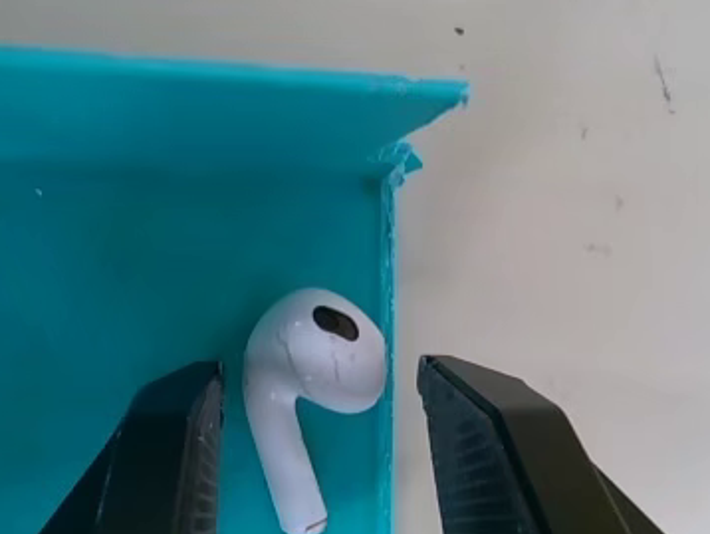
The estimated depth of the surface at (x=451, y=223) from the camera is 11.8 centimeters.
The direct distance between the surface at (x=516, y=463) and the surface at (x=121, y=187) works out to 6.7 centimeters.
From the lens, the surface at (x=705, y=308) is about 12.9 centimeters away.
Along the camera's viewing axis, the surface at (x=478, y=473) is 7.8 centimeters out.
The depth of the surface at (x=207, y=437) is 8.2 centimeters.
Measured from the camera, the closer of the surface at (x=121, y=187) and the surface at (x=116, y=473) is the surface at (x=116, y=473).
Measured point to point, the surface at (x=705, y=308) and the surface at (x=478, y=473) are 6.8 centimeters apart.
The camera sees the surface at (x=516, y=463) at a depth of 7.2 centimeters.
